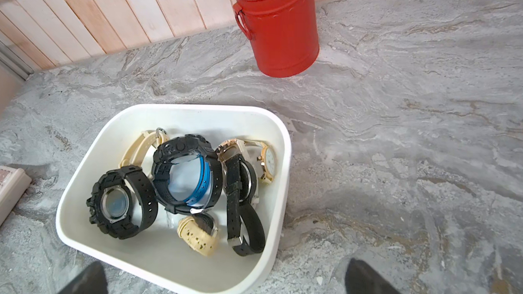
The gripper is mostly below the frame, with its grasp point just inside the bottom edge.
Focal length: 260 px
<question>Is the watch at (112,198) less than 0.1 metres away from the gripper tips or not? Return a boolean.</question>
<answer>False</answer>
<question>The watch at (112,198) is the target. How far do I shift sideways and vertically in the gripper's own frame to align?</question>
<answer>Left: 0.134 metres / down: 0.108 metres</answer>
